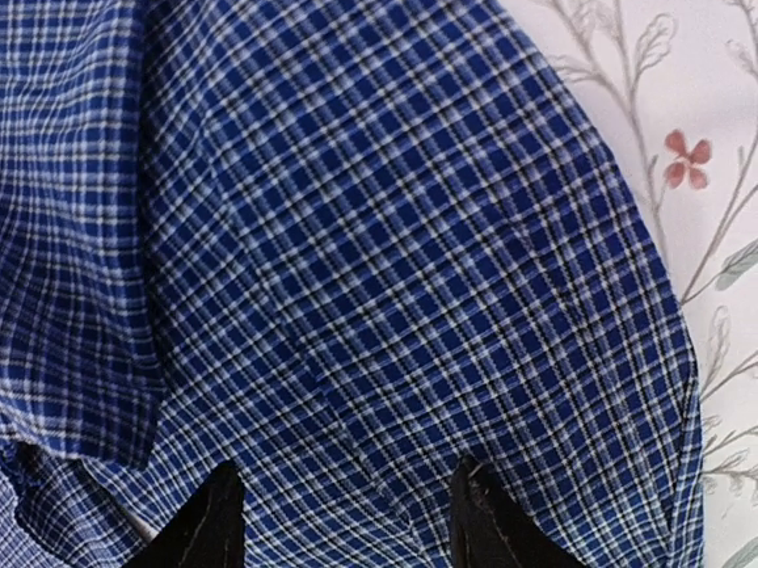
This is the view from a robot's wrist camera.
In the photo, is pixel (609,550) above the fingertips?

no

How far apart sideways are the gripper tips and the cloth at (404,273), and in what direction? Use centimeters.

right: 1.2 cm

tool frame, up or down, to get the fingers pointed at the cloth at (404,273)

up

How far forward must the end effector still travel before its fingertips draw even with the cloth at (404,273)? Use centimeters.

roughly 1.9 cm

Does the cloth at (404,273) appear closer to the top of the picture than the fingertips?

yes

